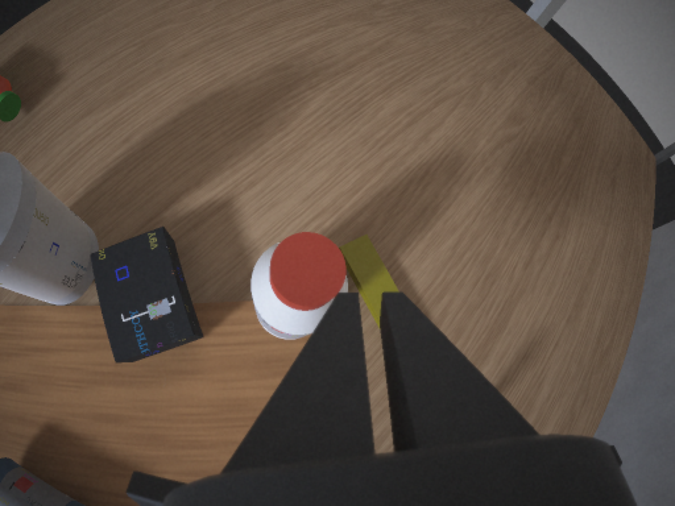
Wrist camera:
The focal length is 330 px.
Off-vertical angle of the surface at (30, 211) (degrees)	0 degrees
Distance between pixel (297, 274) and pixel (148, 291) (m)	0.111 m
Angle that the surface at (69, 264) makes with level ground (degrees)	90 degrees
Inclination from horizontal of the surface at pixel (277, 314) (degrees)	63 degrees
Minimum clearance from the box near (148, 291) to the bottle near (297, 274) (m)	0.039 m
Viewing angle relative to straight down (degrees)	21 degrees
